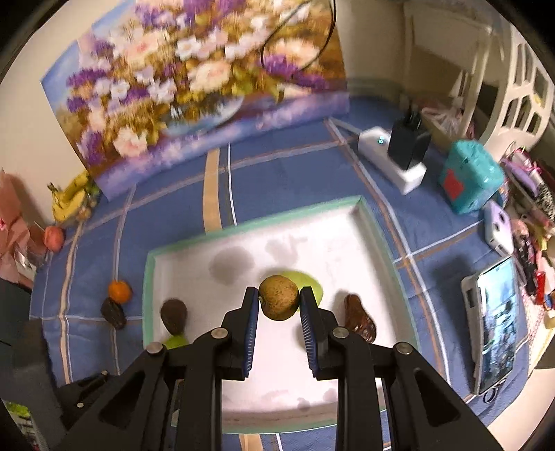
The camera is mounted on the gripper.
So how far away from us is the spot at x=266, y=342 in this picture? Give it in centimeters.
20.7 centimetres

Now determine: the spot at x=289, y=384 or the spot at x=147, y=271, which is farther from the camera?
the spot at x=147, y=271

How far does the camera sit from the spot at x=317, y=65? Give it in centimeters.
27.7 centimetres

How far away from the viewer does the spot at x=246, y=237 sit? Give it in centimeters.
26.5 centimetres

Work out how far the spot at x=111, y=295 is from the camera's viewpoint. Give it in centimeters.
23.8 centimetres

